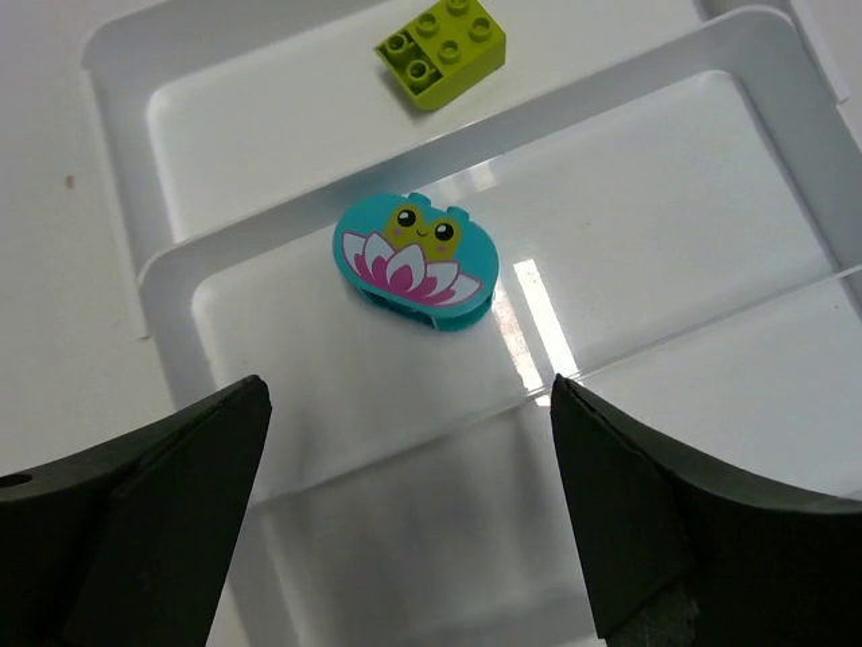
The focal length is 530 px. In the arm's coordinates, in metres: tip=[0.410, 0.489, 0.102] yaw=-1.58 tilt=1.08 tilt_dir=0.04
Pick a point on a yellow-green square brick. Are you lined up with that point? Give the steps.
Yellow-green square brick: pixel (450, 47)
Spot straight below the gripper: (430, 404)
Error right in the picture ≈ 0.009 m
Error up in the picture ≈ 0.147 m
Picture right, in the arm's axes = (cos(yaw), sin(yaw)) = (cos(-1.58), sin(-1.58)) = (-0.009, -1.000)
Picture up, in the arm's axes = (-sin(yaw), cos(yaw)) = (1.000, -0.009)
Move = error right × picture right + error up × picture up = 0.009 × (-0.009, -1.000) + 0.147 × (1.000, -0.009) = (0.147, -0.010) m
Target = tip + move = (0.410, 0.489) + (0.147, -0.010) = (0.557, 0.479) m
Distance to move = √(0.147² + (-0.010)²) = 0.147 m
Lined up (within 0.02 m)? 0.147 ≥ 0.02, so no
